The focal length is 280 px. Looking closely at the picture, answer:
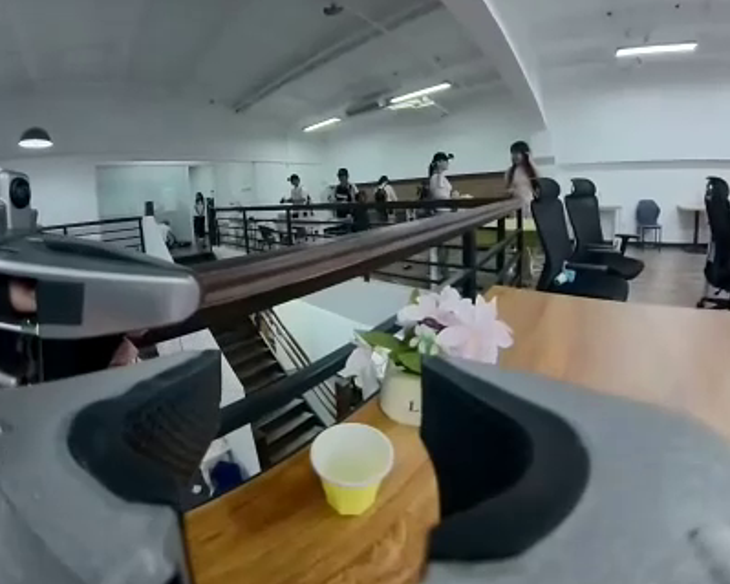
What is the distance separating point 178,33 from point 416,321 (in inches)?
176.91

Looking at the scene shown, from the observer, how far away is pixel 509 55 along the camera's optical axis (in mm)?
1643

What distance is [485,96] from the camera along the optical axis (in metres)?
4.53

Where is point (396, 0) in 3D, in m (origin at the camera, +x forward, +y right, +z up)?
(2.099, 0.530, 3.251)

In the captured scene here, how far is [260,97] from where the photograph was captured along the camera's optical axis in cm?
426.1

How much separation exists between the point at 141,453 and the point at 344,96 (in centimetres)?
639.9

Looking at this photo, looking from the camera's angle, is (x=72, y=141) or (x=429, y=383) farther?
(x=72, y=141)

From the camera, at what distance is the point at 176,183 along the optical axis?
456.5 cm

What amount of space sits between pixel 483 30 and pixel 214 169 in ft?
18.09

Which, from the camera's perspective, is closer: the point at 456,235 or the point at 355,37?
the point at 456,235

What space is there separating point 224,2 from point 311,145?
3857 millimetres

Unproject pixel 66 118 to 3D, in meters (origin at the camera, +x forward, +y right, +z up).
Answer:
(2.430, -5.129, 2.688)

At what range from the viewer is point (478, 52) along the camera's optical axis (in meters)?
3.26

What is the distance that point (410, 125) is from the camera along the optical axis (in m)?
5.39

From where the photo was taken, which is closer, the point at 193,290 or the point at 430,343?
the point at 193,290

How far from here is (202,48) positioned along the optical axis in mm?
2522

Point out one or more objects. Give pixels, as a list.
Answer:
- yellow cup [354,467]

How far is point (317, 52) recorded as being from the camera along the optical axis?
3.16m
